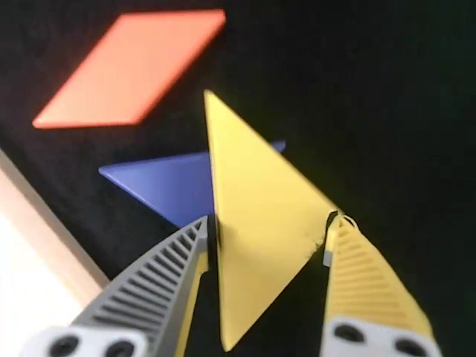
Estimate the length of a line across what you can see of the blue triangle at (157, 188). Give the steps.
True span ≈ 2.2 cm
Endpoints: (153, 159), (161, 216)
Span in pixels = √((161 − 153)² + (216 − 159)²) = 58 px
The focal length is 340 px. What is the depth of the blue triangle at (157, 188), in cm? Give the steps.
Depth = focal length × true span ÷ span in pixels = 340 × 2.2 ÷ 58 = 12.9 cm
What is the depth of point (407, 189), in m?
0.143
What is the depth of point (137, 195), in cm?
12.9
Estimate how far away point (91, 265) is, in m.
0.130
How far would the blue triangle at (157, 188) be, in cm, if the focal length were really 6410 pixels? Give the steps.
Depth = focal length × true span ÷ span in pixels = 6410 × 2.2 ÷ 58 = 243.1 cm
